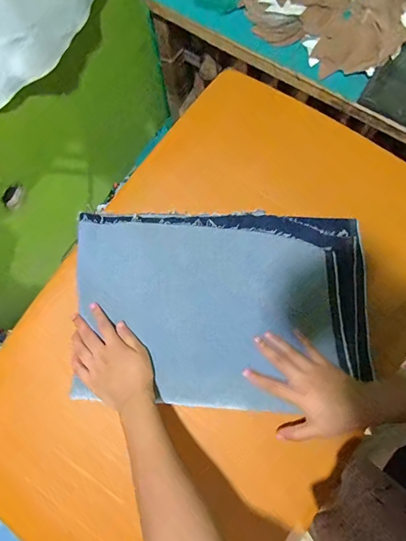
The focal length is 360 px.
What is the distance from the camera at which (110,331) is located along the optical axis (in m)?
0.491

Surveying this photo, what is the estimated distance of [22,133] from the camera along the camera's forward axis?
2.722 feet

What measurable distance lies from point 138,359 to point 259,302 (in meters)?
0.185

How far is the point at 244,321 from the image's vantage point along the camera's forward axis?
0.512m

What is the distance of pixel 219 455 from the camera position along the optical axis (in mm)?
485

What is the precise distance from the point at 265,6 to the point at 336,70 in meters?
0.189

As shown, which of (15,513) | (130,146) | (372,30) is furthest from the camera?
(130,146)

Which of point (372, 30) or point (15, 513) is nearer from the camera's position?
point (15, 513)

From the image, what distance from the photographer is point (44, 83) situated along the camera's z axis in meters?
0.813

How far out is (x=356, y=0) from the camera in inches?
27.55

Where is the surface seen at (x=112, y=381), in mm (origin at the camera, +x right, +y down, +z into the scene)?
(-114, 140, 451)

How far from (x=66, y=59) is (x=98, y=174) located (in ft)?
1.206

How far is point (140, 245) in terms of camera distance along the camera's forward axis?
1.701 feet

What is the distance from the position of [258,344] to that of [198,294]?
110mm

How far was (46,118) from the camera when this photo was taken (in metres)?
0.862

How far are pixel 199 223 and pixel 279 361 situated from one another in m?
0.221

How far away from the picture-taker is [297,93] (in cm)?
77.9

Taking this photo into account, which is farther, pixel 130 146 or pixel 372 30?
pixel 130 146

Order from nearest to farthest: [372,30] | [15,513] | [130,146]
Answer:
[15,513]
[372,30]
[130,146]

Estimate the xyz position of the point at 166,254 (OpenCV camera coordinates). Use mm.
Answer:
(-53, -23, 520)

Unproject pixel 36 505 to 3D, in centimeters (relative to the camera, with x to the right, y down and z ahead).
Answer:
(-21.9, 30.9, 47.0)

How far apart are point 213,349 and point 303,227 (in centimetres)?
22.1
